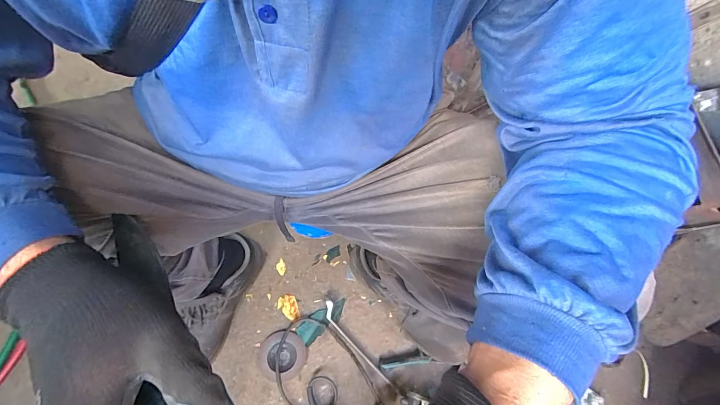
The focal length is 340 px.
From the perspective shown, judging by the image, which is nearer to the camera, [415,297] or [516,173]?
[516,173]

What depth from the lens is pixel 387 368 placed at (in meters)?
0.655

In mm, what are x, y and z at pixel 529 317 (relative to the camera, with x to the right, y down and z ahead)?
(96, 66, 194)

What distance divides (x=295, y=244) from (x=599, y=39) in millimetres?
687

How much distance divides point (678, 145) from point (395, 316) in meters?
0.574

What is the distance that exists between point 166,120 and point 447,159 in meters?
0.295

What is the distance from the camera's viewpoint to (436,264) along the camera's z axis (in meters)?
0.363

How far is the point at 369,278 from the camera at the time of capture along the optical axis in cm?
64.1

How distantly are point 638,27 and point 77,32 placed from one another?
15.00 inches

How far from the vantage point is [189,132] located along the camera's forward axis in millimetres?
334

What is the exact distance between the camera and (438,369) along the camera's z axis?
0.667m

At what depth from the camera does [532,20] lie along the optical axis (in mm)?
216

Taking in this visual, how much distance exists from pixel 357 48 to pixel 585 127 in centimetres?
17.5

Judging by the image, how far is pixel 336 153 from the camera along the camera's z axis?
340mm

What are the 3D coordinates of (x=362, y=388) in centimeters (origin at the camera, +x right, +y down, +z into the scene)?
(0.4, 35.5, 65.3)

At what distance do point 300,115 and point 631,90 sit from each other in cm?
23.9

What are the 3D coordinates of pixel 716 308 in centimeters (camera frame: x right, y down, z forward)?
(59.7, 17.8, 57.2)

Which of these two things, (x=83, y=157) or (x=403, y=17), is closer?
(x=403, y=17)

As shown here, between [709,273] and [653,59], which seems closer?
[653,59]

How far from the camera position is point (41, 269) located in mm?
207

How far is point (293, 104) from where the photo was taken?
272 millimetres

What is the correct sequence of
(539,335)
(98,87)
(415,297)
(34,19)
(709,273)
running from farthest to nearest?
1. (98,87)
2. (709,273)
3. (415,297)
4. (34,19)
5. (539,335)

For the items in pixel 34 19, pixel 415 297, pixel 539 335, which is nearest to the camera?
pixel 539 335
